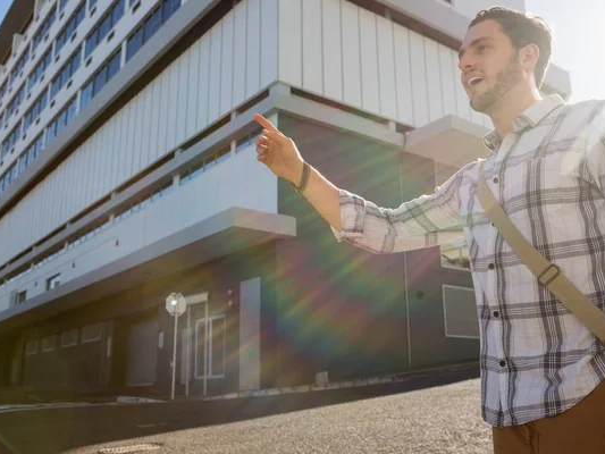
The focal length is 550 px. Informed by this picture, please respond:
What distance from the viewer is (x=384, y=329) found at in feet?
54.8

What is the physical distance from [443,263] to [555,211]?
59.9ft

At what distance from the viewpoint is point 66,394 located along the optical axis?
60.3 feet

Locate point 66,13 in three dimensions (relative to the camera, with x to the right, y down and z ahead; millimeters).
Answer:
(-14890, -13502, 35365)

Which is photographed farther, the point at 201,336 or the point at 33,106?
the point at 33,106

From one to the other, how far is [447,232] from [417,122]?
18.2 meters

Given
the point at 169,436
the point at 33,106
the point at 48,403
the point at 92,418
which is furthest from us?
the point at 33,106

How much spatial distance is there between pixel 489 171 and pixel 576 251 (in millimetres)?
362

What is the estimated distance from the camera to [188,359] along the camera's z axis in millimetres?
17896

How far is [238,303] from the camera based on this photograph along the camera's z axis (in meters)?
16.2

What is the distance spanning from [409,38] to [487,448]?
1795 centimetres

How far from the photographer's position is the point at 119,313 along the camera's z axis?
881 inches

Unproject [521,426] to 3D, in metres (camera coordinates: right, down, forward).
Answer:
(0.56, 0.51, 1.40)

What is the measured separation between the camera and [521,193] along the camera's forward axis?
1.48m

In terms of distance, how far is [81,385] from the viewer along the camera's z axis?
24191mm

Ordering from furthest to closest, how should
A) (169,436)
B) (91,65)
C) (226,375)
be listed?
(91,65)
(226,375)
(169,436)

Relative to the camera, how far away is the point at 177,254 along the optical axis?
16475 millimetres

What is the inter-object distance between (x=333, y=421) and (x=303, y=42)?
13.2 metres

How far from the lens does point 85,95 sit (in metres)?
30.5

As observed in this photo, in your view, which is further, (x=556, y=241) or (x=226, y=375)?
(x=226, y=375)

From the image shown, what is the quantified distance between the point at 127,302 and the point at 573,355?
22.2 m

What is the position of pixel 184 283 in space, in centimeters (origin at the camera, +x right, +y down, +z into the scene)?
(-401, 191, 1895)
